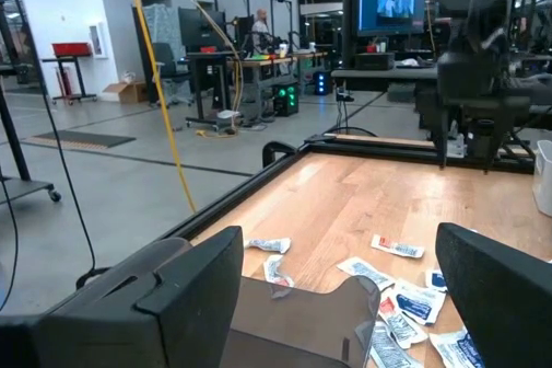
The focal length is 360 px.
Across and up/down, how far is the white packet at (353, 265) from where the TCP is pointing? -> right by 4.4 centimetres / down by 17.8 centimetres
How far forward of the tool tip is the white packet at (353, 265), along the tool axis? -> 24.6 centimetres
